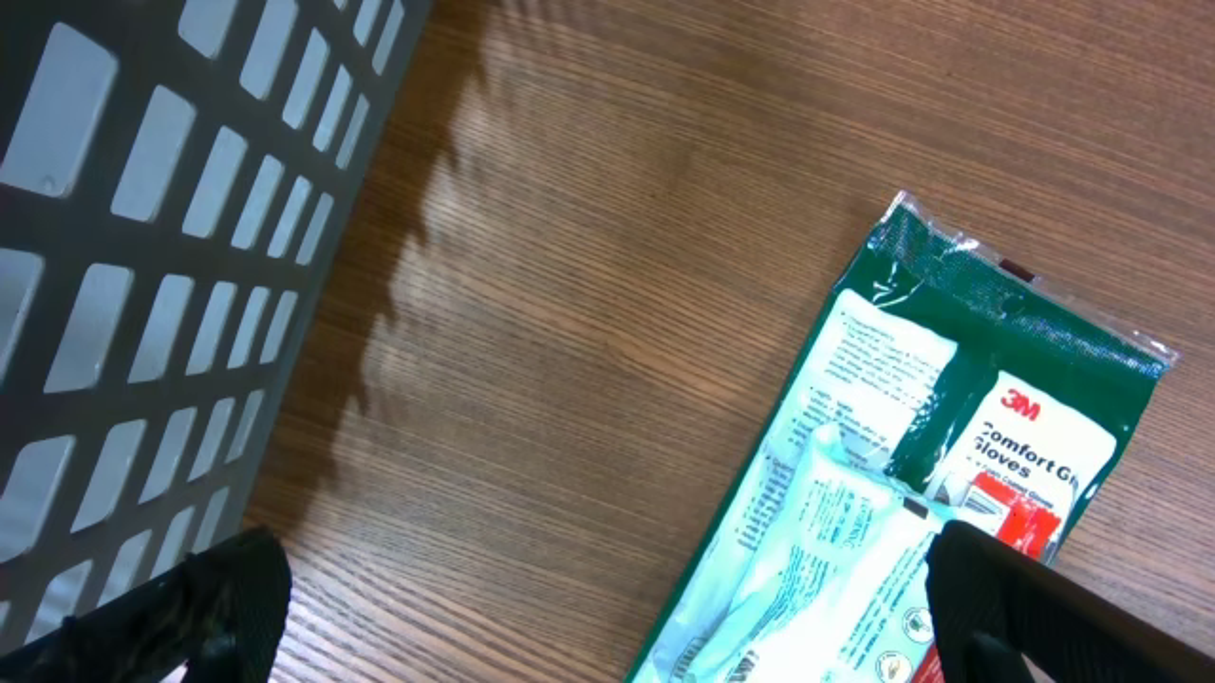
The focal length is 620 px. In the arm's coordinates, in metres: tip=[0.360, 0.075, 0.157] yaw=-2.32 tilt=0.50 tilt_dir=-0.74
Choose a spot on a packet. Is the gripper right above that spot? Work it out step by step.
Packet: pixel (980, 387)
Spot straight below the gripper: (607, 438)
Gap right in the picture ≈ 0.153 m
Gap up in the picture ≈ 0.023 m
Picture right, in the arm's axes = (cos(yaw), sin(yaw)) = (cos(-2.32), sin(-2.32)) = (-0.681, -0.732)
Picture up, in the arm's axes = (-sin(yaw), cos(yaw)) = (0.732, -0.681)
Move = gap right × picture right + gap up × picture up = 0.153 × (-0.681, -0.732) + 0.023 × (0.732, -0.681) = (-0.087, -0.128) m
New position = tip + move = (0.360, 0.075) + (-0.087, -0.128) = (0.273, -0.053) m
Distance to move = √((-0.087)² + (-0.128)²) = 0.155 m
Lined up (within 0.02 m)? 0.155 ≥ 0.02, so no
